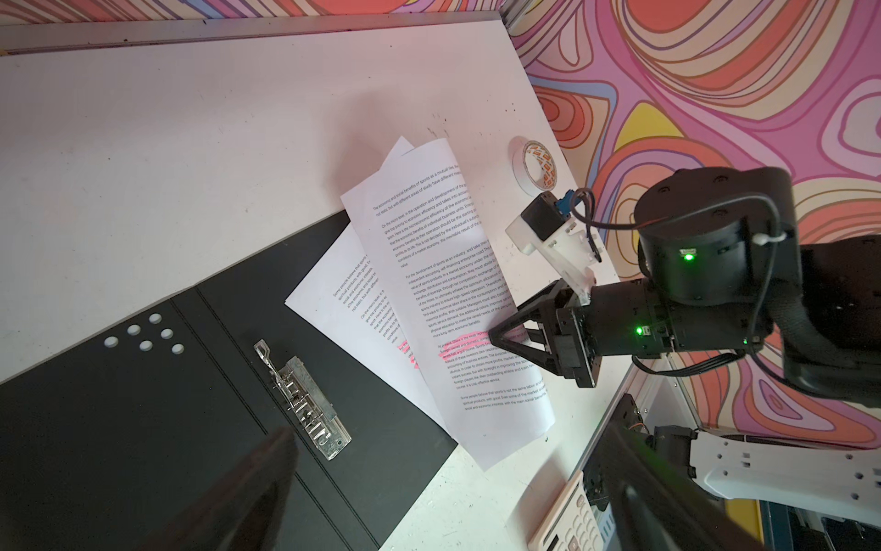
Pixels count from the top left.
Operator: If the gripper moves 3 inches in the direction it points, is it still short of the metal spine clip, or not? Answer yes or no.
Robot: yes
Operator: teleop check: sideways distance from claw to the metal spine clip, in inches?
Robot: left by 5.2
